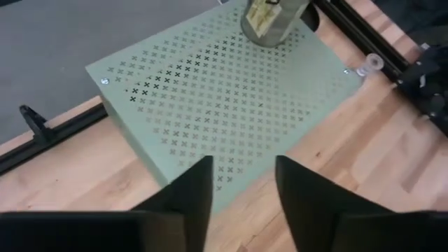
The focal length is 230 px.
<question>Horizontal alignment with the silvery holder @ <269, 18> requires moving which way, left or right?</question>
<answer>Right</answer>
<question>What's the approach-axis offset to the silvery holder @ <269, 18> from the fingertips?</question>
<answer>0.217 meters</answer>
